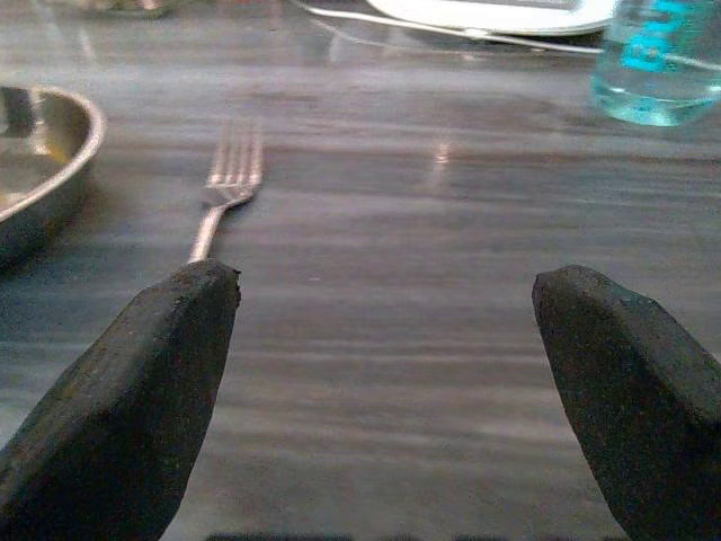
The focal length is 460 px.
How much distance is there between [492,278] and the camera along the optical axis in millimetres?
158

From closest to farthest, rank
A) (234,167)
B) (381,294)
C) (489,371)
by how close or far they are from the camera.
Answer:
(489,371) → (381,294) → (234,167)

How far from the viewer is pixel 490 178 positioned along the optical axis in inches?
8.16

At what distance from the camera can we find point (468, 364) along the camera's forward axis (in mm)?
131

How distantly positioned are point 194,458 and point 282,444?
0.043 meters

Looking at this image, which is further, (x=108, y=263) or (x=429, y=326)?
(x=108, y=263)

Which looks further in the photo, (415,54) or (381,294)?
(415,54)

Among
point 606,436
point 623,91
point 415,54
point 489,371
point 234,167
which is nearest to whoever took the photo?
point 606,436

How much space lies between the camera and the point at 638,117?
250 mm

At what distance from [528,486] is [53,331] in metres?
0.145

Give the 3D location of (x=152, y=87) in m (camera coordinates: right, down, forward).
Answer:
(-0.136, -0.115, 0.293)

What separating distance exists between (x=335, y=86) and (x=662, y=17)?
179 millimetres

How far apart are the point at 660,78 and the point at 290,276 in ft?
0.740

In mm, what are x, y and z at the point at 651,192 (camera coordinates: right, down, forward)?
(127, -32, 199)

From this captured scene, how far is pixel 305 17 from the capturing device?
0.408 metres

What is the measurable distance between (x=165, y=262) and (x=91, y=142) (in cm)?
5.5

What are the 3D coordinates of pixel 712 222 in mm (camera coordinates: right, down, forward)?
(141, -17, 181)

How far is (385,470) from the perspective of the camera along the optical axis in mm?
110

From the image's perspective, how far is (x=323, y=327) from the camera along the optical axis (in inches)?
5.63

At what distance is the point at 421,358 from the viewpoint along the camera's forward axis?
0.133 m

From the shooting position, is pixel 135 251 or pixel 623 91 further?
pixel 623 91

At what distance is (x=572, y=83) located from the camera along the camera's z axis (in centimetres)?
28.8

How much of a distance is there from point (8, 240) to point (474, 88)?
0.835 ft
